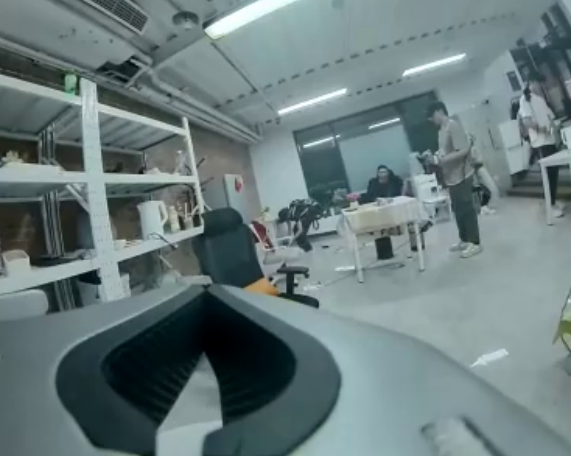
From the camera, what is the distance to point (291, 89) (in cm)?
318.3

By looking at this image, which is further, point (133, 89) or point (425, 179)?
point (425, 179)

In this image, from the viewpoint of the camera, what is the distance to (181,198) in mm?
2422

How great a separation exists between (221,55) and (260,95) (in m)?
1.213

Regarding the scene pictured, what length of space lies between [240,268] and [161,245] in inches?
22.69

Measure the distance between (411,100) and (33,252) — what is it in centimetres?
575.6

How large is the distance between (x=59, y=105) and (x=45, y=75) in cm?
83.8

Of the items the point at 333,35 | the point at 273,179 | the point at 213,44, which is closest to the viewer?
the point at 213,44

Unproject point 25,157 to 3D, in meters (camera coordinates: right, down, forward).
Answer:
(-1.581, -0.351, 0.829)

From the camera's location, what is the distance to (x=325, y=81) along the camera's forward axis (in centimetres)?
314.6

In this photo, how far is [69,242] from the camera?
3.786 feet

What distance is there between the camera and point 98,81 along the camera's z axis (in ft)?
4.247

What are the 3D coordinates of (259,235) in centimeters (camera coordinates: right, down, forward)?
(-31.9, 10.0, 295.7)

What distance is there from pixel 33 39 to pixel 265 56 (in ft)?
8.030

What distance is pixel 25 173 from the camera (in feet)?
1.696

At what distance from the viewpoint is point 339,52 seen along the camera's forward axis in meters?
2.711

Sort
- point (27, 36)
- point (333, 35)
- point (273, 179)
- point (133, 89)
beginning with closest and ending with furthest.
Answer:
1. point (27, 36)
2. point (133, 89)
3. point (333, 35)
4. point (273, 179)

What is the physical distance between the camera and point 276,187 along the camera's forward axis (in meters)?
4.925

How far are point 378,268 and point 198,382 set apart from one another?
2.197 metres

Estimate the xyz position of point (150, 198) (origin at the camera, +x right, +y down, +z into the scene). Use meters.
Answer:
(-1.256, -0.240, 1.950)

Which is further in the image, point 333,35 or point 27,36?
point 333,35

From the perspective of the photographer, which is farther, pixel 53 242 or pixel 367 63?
pixel 367 63

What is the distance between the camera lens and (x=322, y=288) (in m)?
2.646
